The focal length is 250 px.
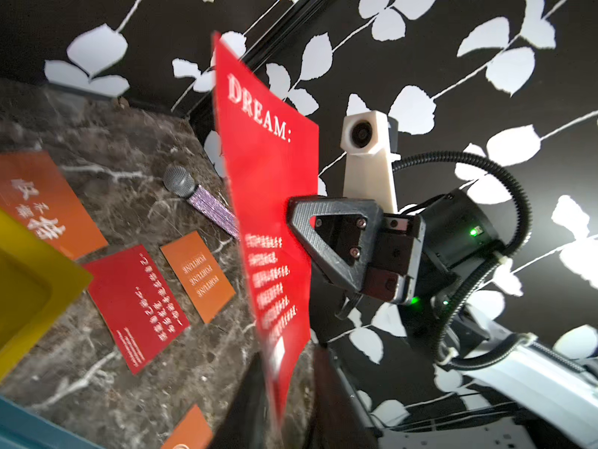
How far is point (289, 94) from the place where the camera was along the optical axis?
2.110 ft

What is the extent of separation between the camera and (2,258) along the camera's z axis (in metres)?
0.09

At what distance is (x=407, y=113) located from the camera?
581 mm

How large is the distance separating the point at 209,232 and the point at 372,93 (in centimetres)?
47.7

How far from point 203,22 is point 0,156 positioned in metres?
0.39

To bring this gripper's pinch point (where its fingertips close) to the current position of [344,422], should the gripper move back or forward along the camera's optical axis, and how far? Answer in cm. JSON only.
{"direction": "back", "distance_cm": 3.4}

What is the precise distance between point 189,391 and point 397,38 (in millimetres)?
736

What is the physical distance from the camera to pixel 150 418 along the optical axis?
0.964 feet

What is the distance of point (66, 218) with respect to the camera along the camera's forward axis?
30.9 cm

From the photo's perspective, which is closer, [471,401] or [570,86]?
[570,86]

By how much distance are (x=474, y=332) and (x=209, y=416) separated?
0.35 meters

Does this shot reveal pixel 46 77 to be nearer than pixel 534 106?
Yes

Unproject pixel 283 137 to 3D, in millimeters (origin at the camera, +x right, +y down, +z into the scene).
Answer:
(-9, -45, 137)

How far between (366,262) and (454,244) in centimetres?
9.5

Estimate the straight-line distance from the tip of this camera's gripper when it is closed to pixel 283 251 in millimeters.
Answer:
52

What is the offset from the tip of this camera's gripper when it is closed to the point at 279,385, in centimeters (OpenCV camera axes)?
(-0.3, 1.2, 0.6)

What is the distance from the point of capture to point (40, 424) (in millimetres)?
185

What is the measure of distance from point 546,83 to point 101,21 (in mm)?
798

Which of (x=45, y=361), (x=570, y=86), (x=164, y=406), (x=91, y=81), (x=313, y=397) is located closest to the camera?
(x=313, y=397)

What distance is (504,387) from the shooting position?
0.26 meters

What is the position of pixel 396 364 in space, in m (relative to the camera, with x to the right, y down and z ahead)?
(0.265, 0.358, 0.713)

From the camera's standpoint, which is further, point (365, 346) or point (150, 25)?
point (365, 346)

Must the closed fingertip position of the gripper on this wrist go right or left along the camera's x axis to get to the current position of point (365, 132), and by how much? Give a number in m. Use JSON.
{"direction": "right", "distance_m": 0.056}

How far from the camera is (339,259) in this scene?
16.2 cm

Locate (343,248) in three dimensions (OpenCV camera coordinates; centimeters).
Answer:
(3.0, 1.5, 17.5)

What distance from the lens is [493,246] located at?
218mm

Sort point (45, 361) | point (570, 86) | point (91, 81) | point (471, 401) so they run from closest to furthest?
point (45, 361) < point (91, 81) < point (570, 86) < point (471, 401)
